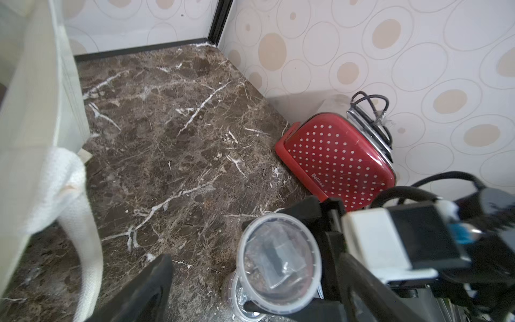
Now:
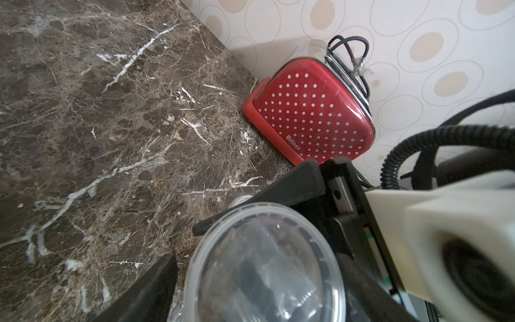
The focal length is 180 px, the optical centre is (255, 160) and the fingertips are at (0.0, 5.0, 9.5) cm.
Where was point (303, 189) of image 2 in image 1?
[307, 212]
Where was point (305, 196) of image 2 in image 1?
[308, 216]
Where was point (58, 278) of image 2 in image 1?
[142, 265]
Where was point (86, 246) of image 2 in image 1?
[159, 246]
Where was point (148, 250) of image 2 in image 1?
[196, 256]
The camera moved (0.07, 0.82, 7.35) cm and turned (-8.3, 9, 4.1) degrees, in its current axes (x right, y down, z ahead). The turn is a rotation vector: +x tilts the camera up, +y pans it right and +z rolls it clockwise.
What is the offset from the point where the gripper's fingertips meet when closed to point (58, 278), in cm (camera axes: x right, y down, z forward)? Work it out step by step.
Match in image 1: (142, 265)
Lens distortion: small
With the camera's turn undone = (142, 265) rotated by (8.3, -9, -4.1) degrees = (117, 251)
Disparity in x = 117 - 58 = 59 px
Pixels from centre = 117 - 255 = -138 px
Depth = (focal length * move right - pixels from centre * move ahead) / disparity = (180 * 0.07 - (-138) * 7.35) / 59 = (12.6 - (-1014.3)) / 59 = 1026.9 / 59 = 17.4 cm
Right of the camera ~ -19.1 cm
Down from the camera ~ 10.7 cm
Offset = (right, down, depth) - fingertips = (-19.1, 10.7, 17.4) - (0.0, 5.0, 9.5) = (-19.1, 5.7, 7.9) cm
Would the fingertips close on that exact spot? no
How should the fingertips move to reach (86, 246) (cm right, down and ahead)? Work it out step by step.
Match in image 1: (159, 246)
Lens distortion: small
With the camera's turn undone = (159, 246) rotated by (8.3, -9, -4.1) degrees = (133, 230)
Disparity in x = 133 - 86 = 47 px
Pixels from centre = 133 - 255 = -122 px
Depth = (focal length * move right - pixels from centre * move ahead) / disparity = (180 * 0.07 - (-122) * 7.35) / 47 = (12.6 - (-896.7)) / 47 = 909.3 / 47 = 19.3 cm
Right of the camera ~ -18.1 cm
Down from the camera ~ 8.7 cm
Offset = (right, down, depth) - fingertips = (-18.1, 8.7, 19.3) - (0.0, 5.0, 9.5) = (-18.1, 3.7, 9.8) cm
Would the fingertips close on that exact spot? no
